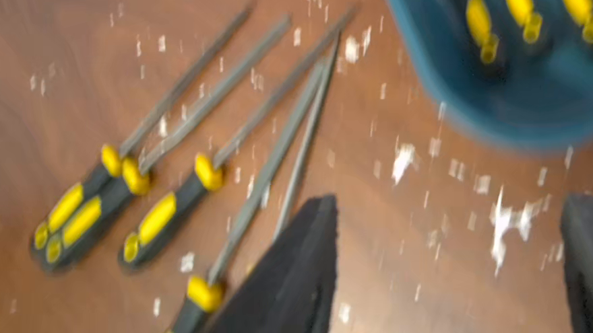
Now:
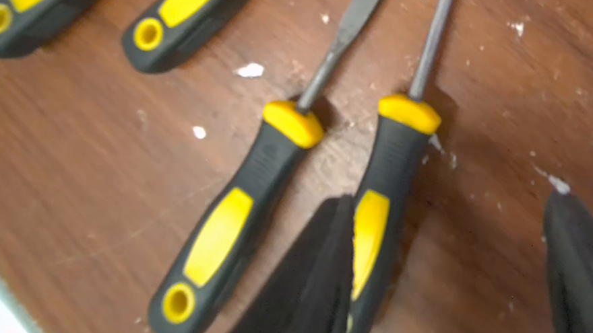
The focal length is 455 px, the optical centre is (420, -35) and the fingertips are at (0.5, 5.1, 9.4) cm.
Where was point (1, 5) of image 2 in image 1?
[56, 243]
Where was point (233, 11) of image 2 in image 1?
[179, 229]
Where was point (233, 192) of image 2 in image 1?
out of view
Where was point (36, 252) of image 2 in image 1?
out of view
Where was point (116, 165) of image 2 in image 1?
out of view
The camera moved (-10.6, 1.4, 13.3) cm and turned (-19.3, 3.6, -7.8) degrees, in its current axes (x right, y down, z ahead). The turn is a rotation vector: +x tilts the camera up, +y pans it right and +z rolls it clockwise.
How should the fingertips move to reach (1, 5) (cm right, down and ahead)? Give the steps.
Same point in image 1: (56, 243)
Lens distortion: small, but non-square pixels can throw off triangulation
Depth by eye: about 14.1 cm
Right of the camera = (x - centre x) * depth / focal length = (1 - 420) * 14.1 / 455 = -13.0 cm
Down from the camera = (y - centre y) * depth / focal length = (5 - (-35)) * 14.1 / 455 = 1.2 cm
Offset = (right, down, depth) - fingertips = (-13.0, 1.2, 14.1) - (0.5, 5.1, 9.4) = (-13.5, -3.9, 4.7) cm
If I closed now, would that point be between the fingertips? no
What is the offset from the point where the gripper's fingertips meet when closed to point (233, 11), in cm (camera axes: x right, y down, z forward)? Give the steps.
Same point in image 1: (179, 229)
Lens distortion: small
With the camera's turn undone = (179, 229) rotated by (19.3, -3.6, 7.8) degrees = (149, 25)
Disparity in x = 149 - 233 = -84 px
Pixels from centre = 149 - 420 = -271 px
Depth = (focal length * move right - pixels from centre * move ahead) / disparity = (455 * (-10.6) - (-271) * 13.3) / (-84) = (-4823 - (-3604.3)) / (-84) = -1218.7 / (-84) = 14.5 cm
Right of the camera = (x - centre x) * depth / focal length = (233 - 420) * 14.5 / 455 = -6.0 cm
Down from the camera = (y - centre y) * depth / focal length = (11 - (-35)) * 14.5 / 455 = 1.5 cm
Offset = (right, down, depth) - fingertips = (-6.0, 1.5, 14.5) - (0.5, 5.1, 9.4) = (-6.5, -3.6, 5.1) cm
If I closed now, would that point be between the fingertips? no
